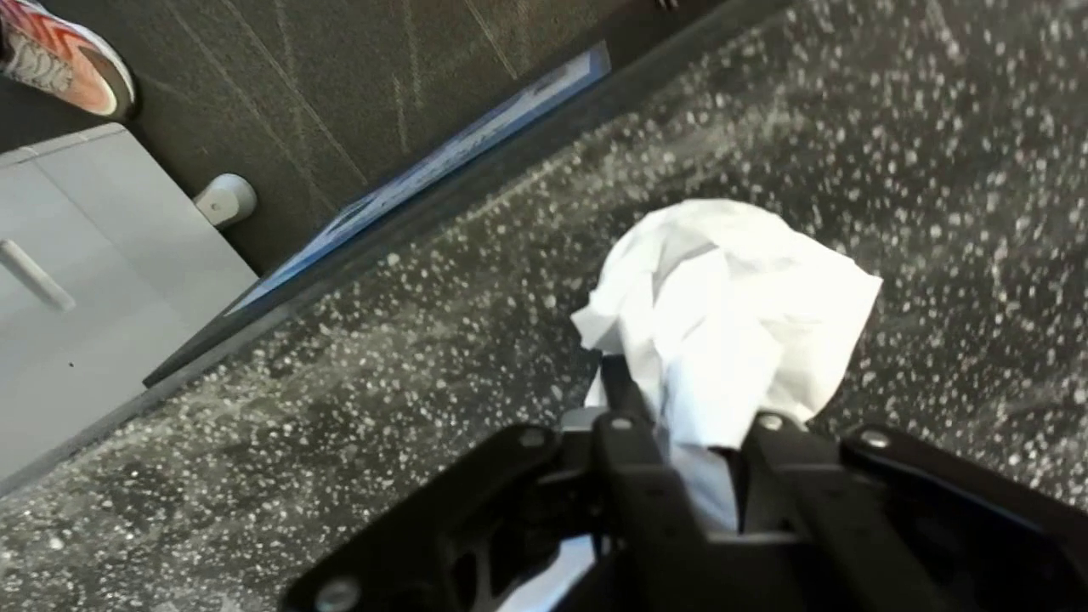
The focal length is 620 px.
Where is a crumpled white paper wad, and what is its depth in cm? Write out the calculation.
Pixel: (749, 290)
Edge pixels: (605, 259), (815, 416)
Size in the image = sqrt((815 - 605)^2 + (416 - 259)^2) = 262 px
Actual size ≈ 6.1 cm
Depth = focal length * actual size / size in the image = 620 * 6.1 / 262 = 14.4 cm
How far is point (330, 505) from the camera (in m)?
0.207
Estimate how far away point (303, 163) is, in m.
1.025
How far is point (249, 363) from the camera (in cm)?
18.3
